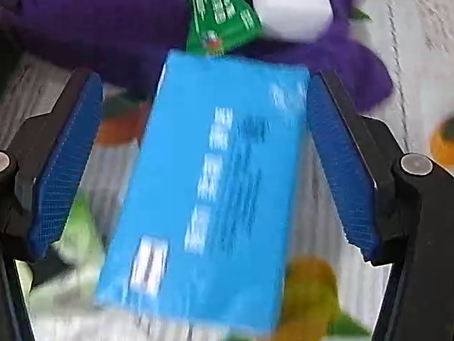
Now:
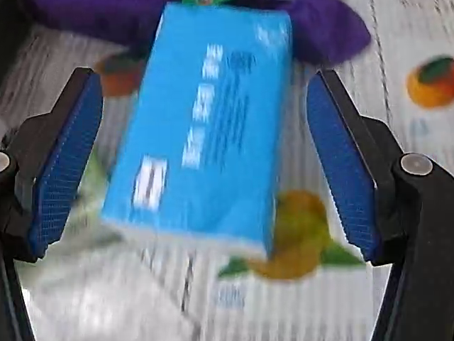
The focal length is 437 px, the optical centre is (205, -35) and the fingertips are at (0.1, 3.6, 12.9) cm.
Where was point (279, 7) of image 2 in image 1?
[296, 55]
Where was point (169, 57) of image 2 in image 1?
[173, 118]
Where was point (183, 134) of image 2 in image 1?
[187, 213]
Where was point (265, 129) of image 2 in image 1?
[278, 209]
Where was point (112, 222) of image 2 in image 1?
[107, 302]
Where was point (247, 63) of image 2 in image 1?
[260, 131]
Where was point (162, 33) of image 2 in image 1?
[165, 86]
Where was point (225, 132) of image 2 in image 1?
[233, 215]
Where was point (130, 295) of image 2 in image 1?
out of view
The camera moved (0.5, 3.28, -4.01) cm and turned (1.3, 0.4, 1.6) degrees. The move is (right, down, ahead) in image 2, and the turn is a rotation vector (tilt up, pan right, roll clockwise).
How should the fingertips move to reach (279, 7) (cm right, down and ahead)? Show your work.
In image 1: (296, 55)
Lens distortion: small
With the camera's turn undone = (296, 55) rotated by (-1.3, -0.4, -1.6) degrees = (296, 63)
Shift in y = 63 - 7 = 56 px
Pixels from centre = 63 - (-35) = 98 px
Depth = (focal length · move down - pixels from centre · move ahead) / shift = (437 · 3.28 - 98 · (-4.01)) / 56 = (1433.36 - (-392.98)) / 56 = 1826.34 / 56 = 32.6 cm
Right of the camera = (x - centre x) · depth / focal length = (279 - 205) · 32.6 / 437 = 5.5 cm
Down from the camera = (y - centre y) · depth / focal length = (7 - (-35)) · 32.6 / 437 = 3.1 cm
From the fingertips = (right, down, depth) - fingertips = (5.5, 3.1, 32.6) - (0.1, 3.6, 12.9) = (5.4, -0.5, 19.7) cm
Between the fingers? no
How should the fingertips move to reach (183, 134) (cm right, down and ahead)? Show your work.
In image 1: (187, 213)
Lens distortion: too large to triangulate
Estimated depth ≈ 22.6 cm
Right of the camera ≈ -1.2 cm
Down from the camera ≈ 9.2 cm
From the fingertips = (right, down, depth) - fingertips = (-1.2, 9.2, 22.6) - (0.1, 3.6, 12.9) = (-1.3, 5.6, 9.7) cm
Between the fingers? no
